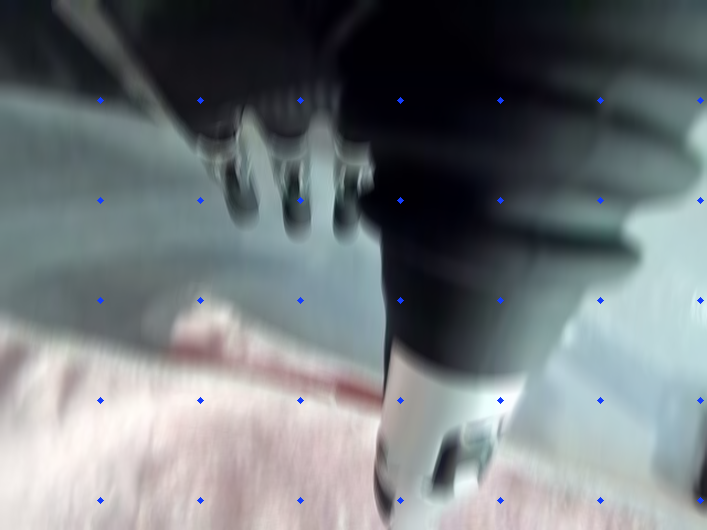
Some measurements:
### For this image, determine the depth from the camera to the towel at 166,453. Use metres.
0.136

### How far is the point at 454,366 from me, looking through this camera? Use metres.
0.064

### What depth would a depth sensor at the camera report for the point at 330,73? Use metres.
0.065

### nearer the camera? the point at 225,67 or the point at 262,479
point at 225,67

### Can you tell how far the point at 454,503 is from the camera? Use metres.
0.084

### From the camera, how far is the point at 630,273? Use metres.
0.061

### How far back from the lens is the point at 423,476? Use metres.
0.077

